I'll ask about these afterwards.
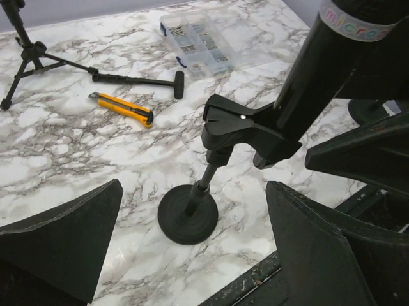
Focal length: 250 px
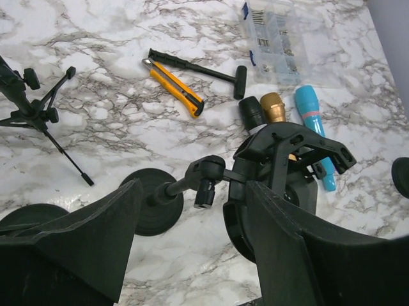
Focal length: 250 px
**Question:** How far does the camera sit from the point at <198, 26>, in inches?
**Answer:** About 21.1 inches.

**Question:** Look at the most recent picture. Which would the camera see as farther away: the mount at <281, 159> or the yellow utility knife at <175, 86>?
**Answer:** The yellow utility knife.

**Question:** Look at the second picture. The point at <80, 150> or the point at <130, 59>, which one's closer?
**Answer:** The point at <80, 150>.

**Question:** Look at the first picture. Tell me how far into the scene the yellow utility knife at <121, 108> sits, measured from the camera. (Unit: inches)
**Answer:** About 20.5 inches.

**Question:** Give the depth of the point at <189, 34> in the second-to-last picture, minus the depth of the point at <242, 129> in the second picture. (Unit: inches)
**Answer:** 6.5 inches.

